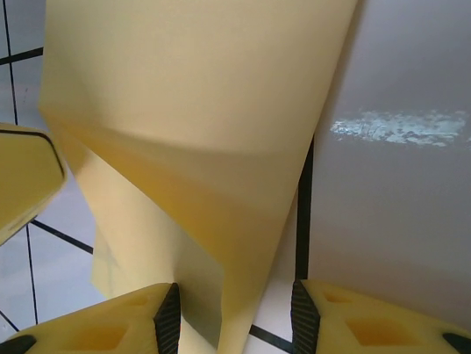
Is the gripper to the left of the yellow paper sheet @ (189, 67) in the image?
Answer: No.
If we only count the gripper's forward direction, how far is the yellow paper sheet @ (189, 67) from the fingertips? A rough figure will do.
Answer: 4 cm.
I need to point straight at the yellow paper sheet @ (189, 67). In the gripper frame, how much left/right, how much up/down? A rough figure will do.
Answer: Left: 1 cm; up: 5 cm.
